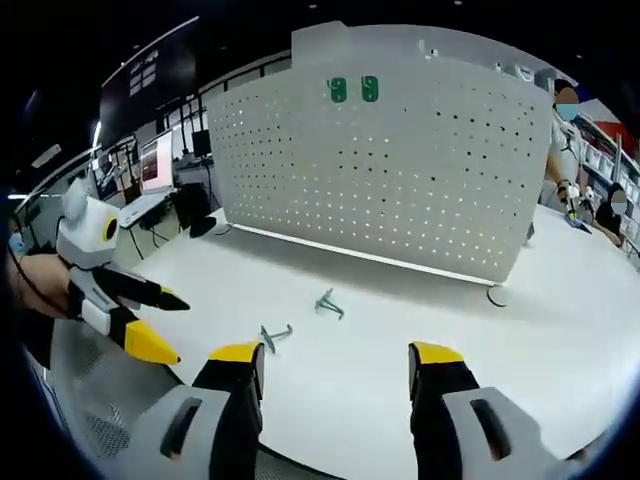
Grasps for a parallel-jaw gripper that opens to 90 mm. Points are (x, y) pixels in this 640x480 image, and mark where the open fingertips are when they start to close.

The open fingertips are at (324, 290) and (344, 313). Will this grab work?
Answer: Yes

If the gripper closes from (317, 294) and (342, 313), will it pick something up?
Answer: Yes

